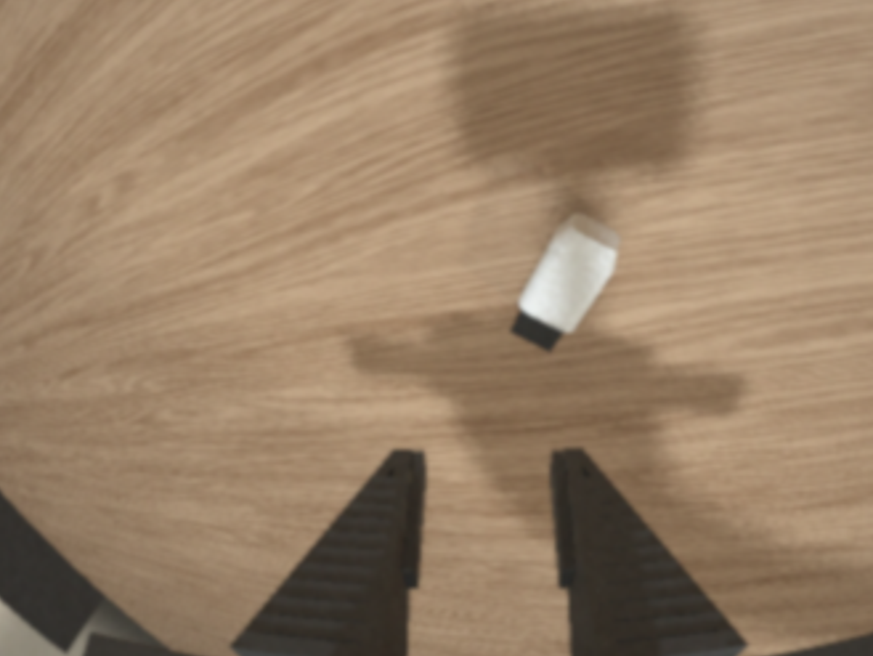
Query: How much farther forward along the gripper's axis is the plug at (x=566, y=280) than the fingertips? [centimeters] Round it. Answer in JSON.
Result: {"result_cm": 6}
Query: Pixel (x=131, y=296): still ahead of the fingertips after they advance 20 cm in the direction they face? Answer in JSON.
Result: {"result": false}
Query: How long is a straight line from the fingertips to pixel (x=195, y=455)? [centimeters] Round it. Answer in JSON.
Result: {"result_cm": 27}
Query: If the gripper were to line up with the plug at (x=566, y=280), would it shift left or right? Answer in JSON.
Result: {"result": "right"}
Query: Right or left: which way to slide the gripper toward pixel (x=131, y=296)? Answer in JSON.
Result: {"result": "left"}
